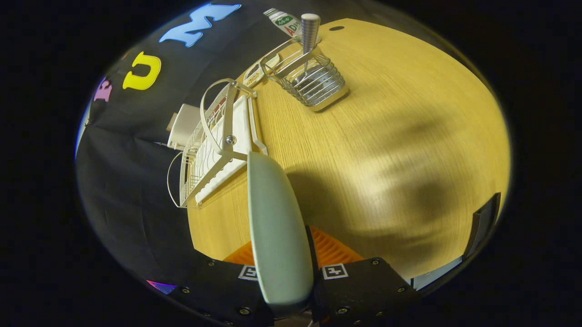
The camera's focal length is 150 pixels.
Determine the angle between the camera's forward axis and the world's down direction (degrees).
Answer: 44
